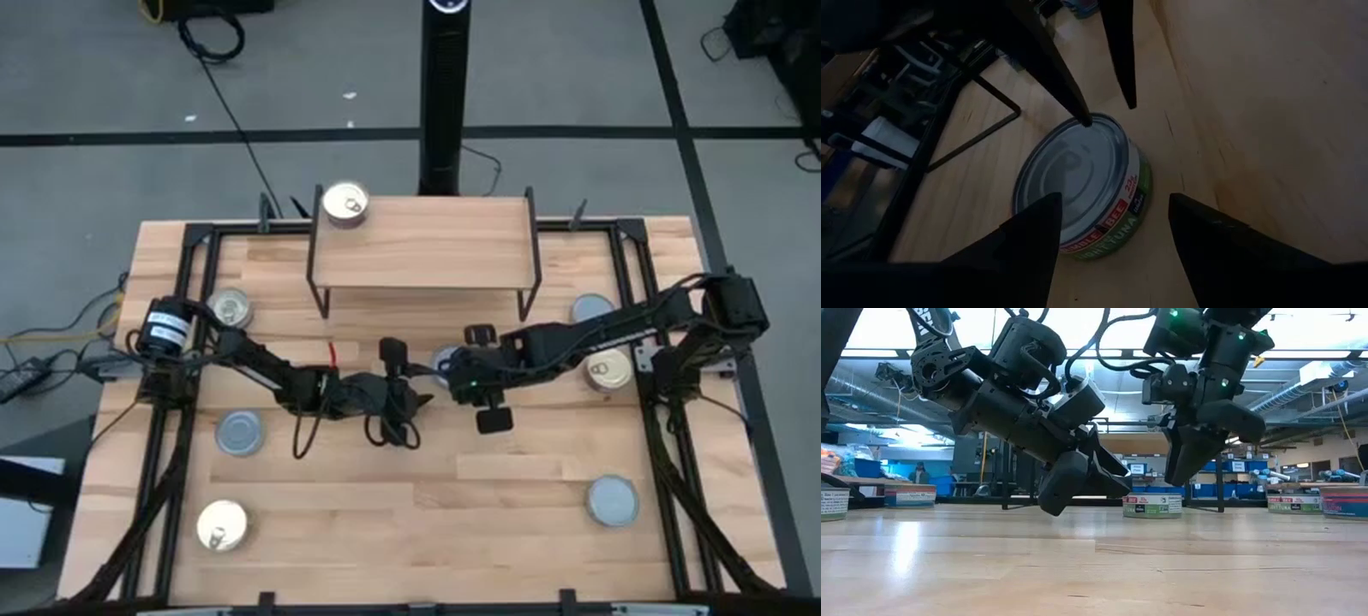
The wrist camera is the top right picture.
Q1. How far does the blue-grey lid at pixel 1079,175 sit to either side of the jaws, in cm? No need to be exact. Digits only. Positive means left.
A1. 2

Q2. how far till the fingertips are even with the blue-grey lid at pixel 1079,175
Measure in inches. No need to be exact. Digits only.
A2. 2

